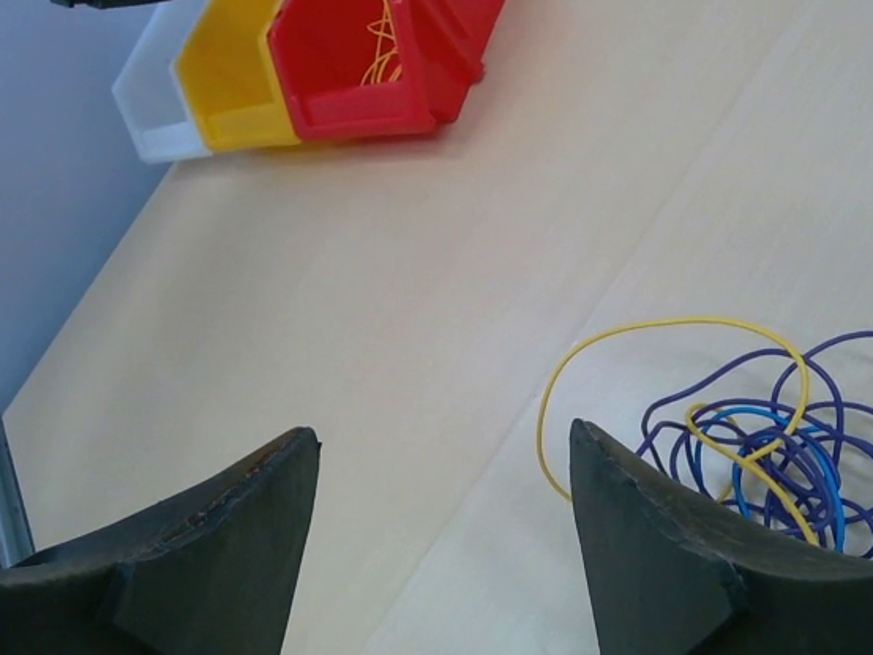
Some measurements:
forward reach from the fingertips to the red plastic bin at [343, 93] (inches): 11
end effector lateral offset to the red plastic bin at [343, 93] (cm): left: 7
